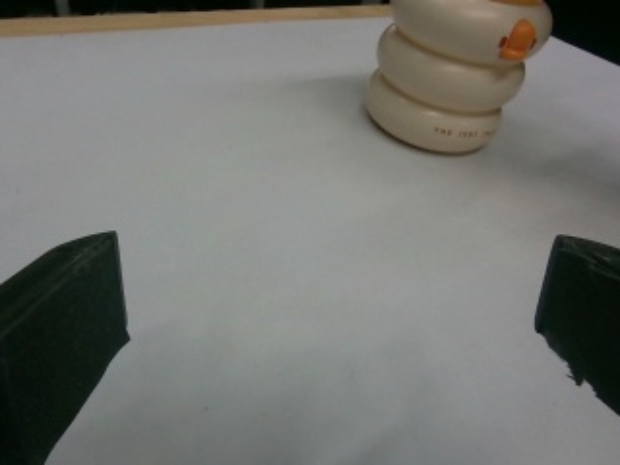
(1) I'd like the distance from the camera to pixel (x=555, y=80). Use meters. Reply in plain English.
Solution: From the viewpoint of this photo, pixel (x=555, y=80) is 0.470 m away.
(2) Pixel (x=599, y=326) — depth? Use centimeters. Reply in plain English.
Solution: In camera coordinates, pixel (x=599, y=326) has a depth of 7.5 cm.
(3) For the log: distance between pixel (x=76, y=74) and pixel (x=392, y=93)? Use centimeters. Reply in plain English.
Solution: Taking depth into account, pixel (x=76, y=74) and pixel (x=392, y=93) are 22.8 cm apart.
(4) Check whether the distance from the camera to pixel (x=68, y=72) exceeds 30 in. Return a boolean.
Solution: false
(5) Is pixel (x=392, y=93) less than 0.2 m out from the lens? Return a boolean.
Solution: false
